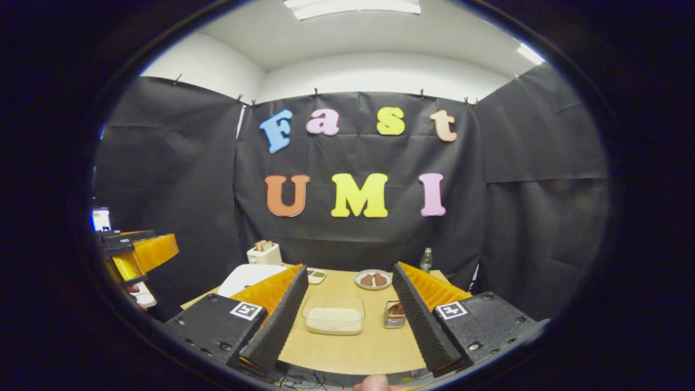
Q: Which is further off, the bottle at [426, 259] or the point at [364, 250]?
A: The point at [364, 250]
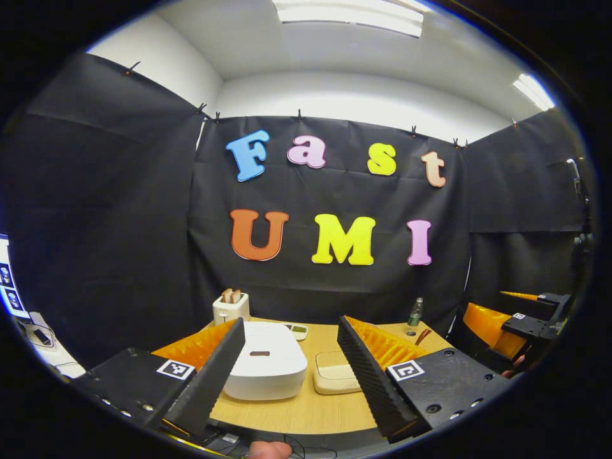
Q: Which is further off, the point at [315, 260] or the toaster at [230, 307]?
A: The point at [315, 260]
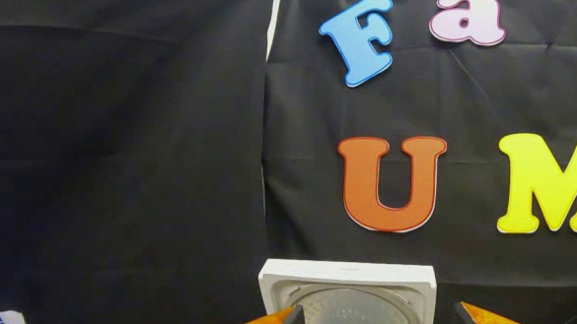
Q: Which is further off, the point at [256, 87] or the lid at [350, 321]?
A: The point at [256, 87]
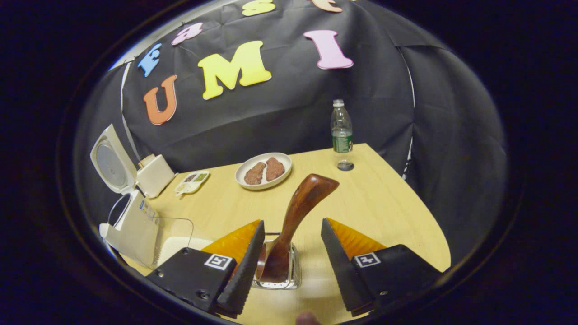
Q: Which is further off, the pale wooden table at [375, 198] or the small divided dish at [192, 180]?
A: The small divided dish
